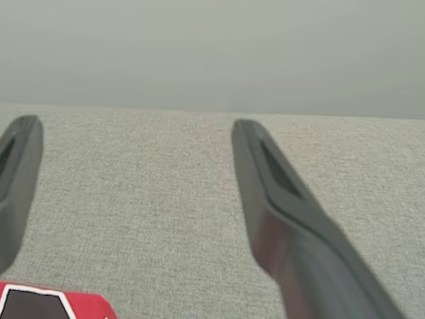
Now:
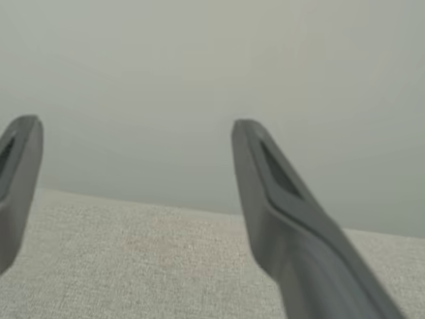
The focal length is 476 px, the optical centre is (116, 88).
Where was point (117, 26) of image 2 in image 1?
out of view
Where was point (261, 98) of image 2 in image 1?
[282, 20]
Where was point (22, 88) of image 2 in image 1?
[62, 31]
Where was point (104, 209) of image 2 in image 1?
[154, 112]
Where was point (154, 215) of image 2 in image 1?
[198, 114]
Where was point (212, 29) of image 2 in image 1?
out of view
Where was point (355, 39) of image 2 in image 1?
out of view
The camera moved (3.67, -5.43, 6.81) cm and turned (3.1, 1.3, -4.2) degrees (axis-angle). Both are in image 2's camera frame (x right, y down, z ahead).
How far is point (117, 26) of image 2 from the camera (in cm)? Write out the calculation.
In image 1: out of view, so can't triangulate
Depth by eye ≈ 60.6 cm
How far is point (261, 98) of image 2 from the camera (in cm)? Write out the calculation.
In image 1: (282, 20)
Lens distortion: small
With the camera's turn undone = (282, 20) rotated by (-3.1, -1.3, 4.2) degrees = (273, 58)
Disparity in y = 58 - 98 = -40 px
Pixels from centre = 58 - 88 = -30 px
Depth = (focal length * move down - pixels from centre * move ahead) / disparity = (476 * (-5.43) - (-30) * 6.81) / (-40) = (-2584.68 - (-204.3)) / (-40) = -2380.38 / (-40) = 59.5 cm
